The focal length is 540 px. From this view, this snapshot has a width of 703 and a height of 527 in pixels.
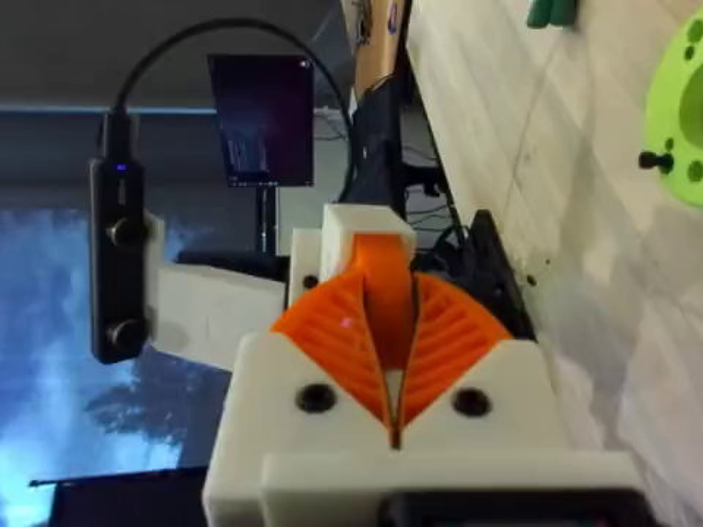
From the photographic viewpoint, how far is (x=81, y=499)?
1.67 metres

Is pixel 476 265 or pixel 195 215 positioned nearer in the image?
pixel 476 265

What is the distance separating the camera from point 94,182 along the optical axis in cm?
32.3

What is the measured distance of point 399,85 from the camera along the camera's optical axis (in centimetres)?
82.2

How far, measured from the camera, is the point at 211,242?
9.363ft

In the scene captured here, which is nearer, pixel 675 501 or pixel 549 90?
pixel 675 501

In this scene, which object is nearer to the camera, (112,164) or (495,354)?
(495,354)

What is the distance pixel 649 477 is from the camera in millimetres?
290

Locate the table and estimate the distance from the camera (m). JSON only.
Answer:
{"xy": [609, 294], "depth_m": 0.323}

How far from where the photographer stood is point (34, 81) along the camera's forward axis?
9.524ft

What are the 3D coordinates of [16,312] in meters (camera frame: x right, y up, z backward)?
(-1.469, -0.216, -2.446)

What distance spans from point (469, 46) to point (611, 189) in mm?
308

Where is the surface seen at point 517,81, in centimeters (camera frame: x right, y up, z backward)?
(14.1, 15.4, -44.4)

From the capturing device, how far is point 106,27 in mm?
2812

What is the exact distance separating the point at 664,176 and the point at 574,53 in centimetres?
14.9

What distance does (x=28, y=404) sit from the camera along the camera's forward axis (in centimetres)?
228.0

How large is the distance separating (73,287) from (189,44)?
4.586 feet

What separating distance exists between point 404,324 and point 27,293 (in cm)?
274.5
